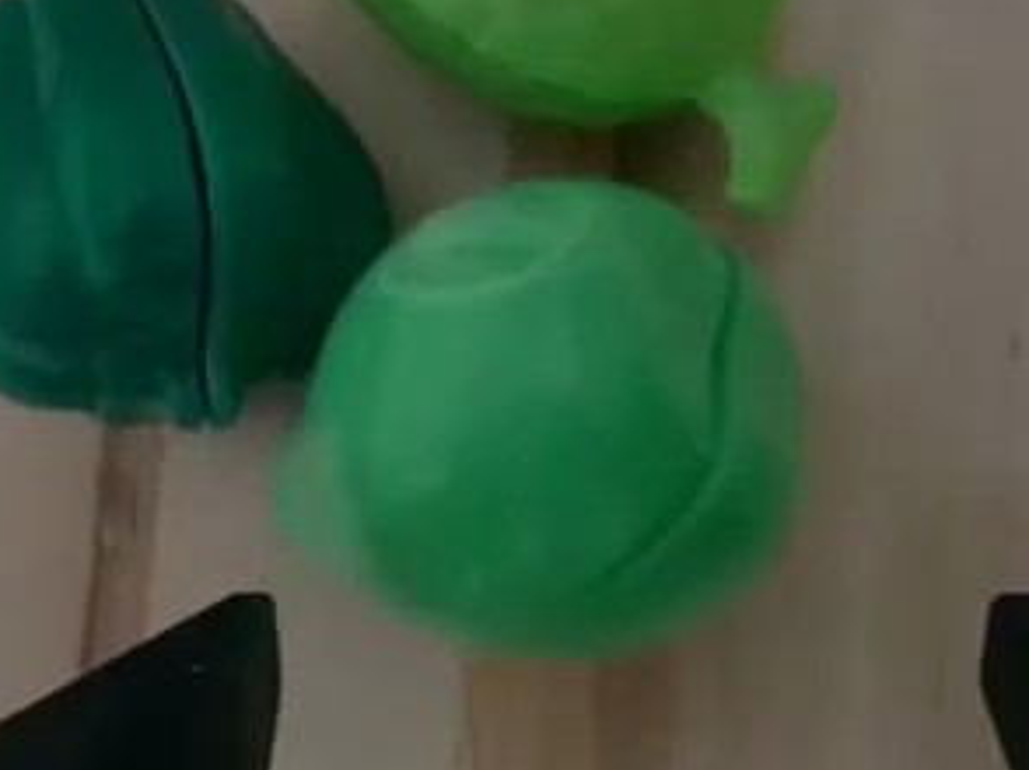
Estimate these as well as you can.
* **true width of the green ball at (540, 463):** 4.6 centimeters
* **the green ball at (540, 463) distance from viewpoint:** 9.8 centimeters
